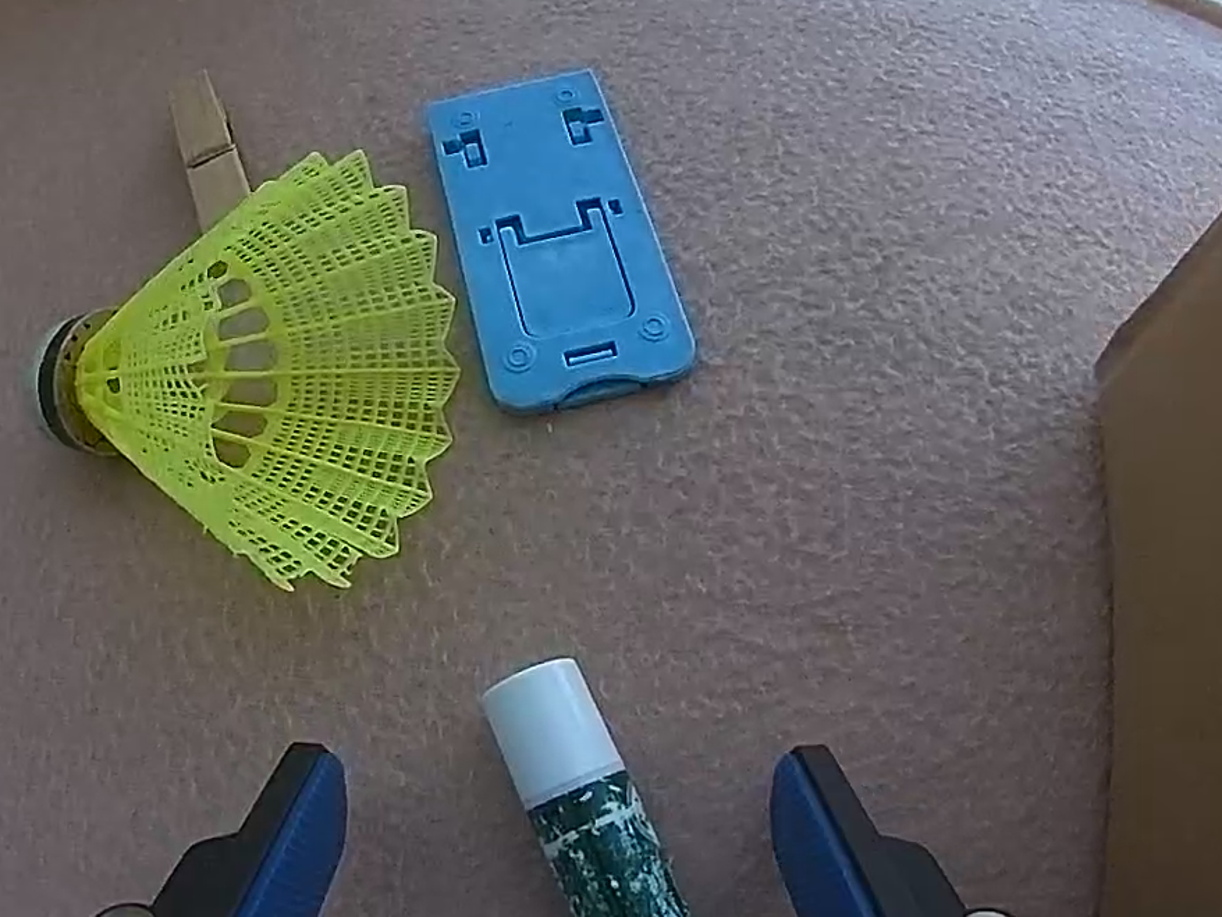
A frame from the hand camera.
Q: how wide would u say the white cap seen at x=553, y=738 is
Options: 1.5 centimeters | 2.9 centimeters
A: 1.5 centimeters
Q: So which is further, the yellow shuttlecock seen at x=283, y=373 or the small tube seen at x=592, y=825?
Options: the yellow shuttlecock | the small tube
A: the yellow shuttlecock
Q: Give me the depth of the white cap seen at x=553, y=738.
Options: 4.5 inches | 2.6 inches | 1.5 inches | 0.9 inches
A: 4.5 inches
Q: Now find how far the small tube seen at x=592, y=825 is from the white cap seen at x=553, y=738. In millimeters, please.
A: 13 millimeters.
